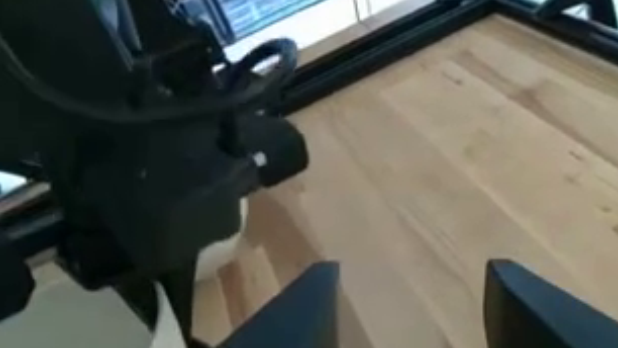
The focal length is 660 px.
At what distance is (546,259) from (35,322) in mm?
325

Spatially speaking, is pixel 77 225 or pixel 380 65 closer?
pixel 77 225

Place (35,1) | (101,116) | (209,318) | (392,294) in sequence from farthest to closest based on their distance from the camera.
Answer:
(209,318) → (392,294) → (101,116) → (35,1)

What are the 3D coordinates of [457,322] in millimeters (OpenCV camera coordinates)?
(97, 97, 421)

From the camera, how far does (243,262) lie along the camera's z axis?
573mm

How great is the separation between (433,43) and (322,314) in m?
0.744

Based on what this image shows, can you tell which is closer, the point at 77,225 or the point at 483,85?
the point at 77,225

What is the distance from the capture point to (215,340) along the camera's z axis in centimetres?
50.2

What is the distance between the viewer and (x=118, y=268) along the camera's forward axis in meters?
0.303

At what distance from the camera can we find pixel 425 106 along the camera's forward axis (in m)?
0.670

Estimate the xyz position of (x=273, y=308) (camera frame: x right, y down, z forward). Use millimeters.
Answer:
(-4, 17, 85)

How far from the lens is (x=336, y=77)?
0.790 meters

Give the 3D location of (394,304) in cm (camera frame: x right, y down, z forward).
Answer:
(6.1, 9.1, 45.6)

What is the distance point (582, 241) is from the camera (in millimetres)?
433

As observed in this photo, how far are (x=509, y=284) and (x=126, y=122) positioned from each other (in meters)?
0.177

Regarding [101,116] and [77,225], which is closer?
[101,116]

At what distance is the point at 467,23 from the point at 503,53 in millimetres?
112

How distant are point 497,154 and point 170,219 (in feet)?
1.181

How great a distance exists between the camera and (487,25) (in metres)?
0.772

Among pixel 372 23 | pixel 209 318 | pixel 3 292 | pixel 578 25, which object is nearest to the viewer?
pixel 3 292

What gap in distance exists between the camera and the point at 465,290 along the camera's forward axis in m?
0.440

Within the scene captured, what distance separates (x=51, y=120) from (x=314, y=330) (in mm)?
175

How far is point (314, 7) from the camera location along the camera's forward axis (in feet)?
11.497
